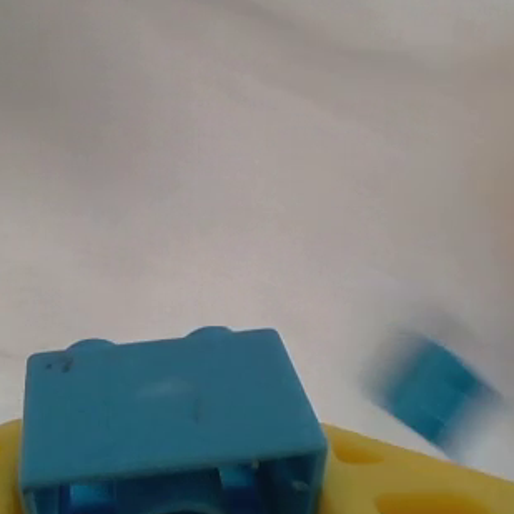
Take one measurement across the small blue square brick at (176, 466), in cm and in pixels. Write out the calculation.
Physical span ≈ 3.1 cm
Opposite edges: (20, 466), (323, 466)
Span in pixels = 323 - 20 = 303 px
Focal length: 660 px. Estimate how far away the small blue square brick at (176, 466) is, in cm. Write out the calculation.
Depth = focal length * physical span / span in pixels = 660 * 3.1 / 303 = 6.8 cm
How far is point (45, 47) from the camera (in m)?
0.15
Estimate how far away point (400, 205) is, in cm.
23.0
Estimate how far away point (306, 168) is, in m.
0.20
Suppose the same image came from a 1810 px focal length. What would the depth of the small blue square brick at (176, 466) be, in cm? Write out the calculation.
Depth = focal length * physical span / span in pixels = 1810 * 3.1 / 303 = 18.5 cm
